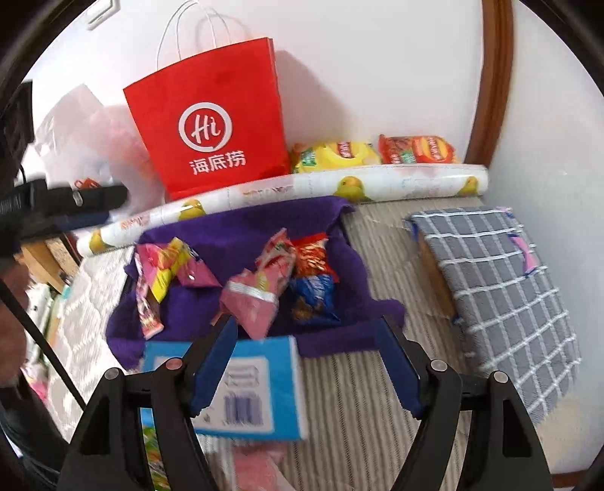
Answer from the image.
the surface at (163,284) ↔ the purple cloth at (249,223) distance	16 cm
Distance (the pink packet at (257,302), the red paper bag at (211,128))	26 cm
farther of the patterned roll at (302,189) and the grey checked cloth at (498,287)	the patterned roll
